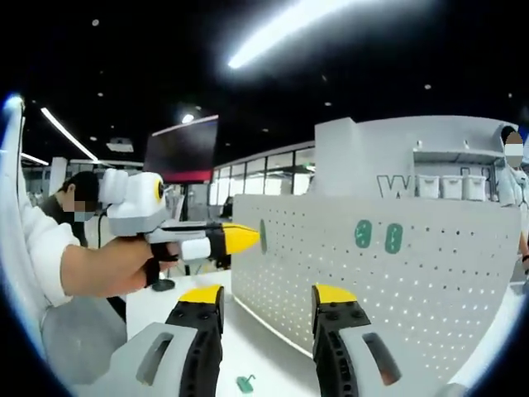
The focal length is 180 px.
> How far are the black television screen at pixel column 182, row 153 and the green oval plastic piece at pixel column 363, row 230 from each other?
89.7 centimetres
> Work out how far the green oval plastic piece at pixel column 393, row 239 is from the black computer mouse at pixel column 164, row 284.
71.4 centimetres
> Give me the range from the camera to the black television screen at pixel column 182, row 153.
82.8 centimetres
